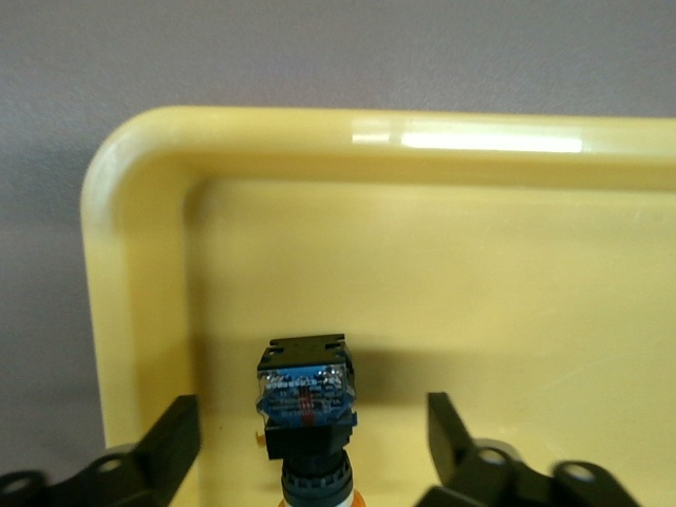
The yellow-capped button at x=303, y=392 has a depth from the camera of 15 cm.
The camera depth at pixel x=498, y=421 is 18 cm.
Measured from the camera, the tray at x=316, y=131 is 14 cm away.
Pixel x=563, y=333 is at a depth of 17 cm.
In the comparison between pixel x=440, y=156 and pixel x=177, y=311, the closer to the camera is pixel x=440, y=156.
Measured from the camera, pixel x=409, y=116 is 13 cm away.
Measured point to point, the yellow-capped button at x=303, y=392 and the tray at x=316, y=131 are 9 cm apart.
Pixel x=595, y=143 has a depth from the camera of 14 cm.
